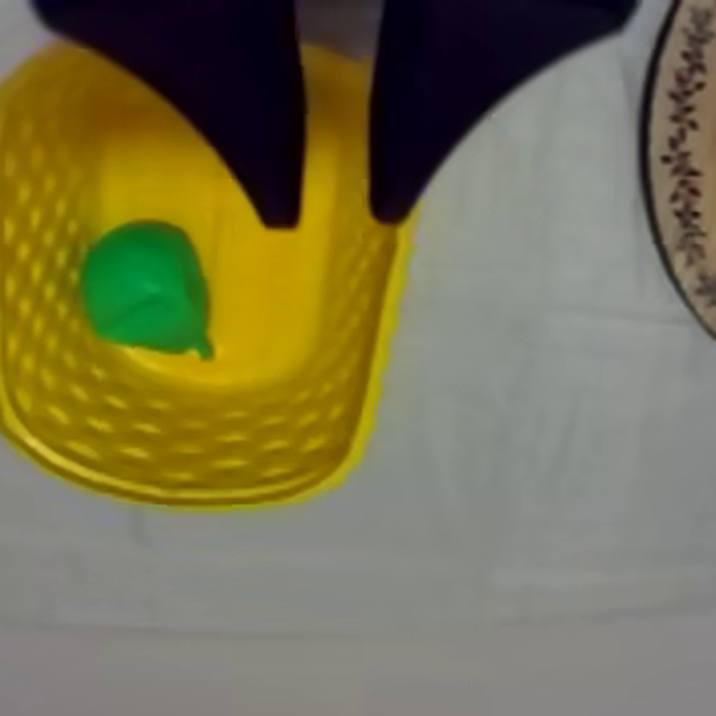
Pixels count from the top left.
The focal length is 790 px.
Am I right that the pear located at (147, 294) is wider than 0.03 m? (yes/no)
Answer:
Yes
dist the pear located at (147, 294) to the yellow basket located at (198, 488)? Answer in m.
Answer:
Roughly 0.096 m
